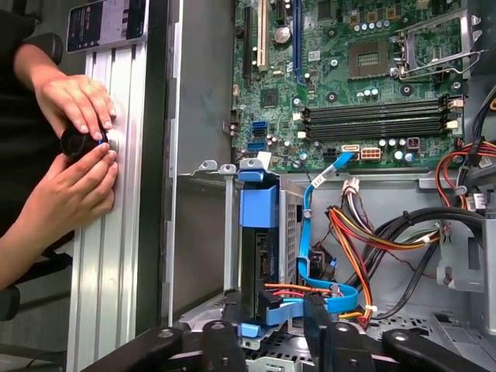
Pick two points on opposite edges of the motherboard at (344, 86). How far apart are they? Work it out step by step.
Physical span ≈ 24.2 cm
Opposite edges: (233, 86), (463, 86)
Apparent span = 463 − 233 = 230 px
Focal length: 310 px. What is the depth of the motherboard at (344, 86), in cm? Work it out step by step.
Depth = focal length × physical span ÷ apparent span = 310 × 24.2 ÷ 230 = 32.6 cm
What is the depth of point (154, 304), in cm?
21.8
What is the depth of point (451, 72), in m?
0.296
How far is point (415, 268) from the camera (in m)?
0.311
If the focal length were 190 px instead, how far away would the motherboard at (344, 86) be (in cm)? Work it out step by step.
Depth = focal length × physical span ÷ apparent span = 190 × 24.2 ÷ 230 = 20.0 cm
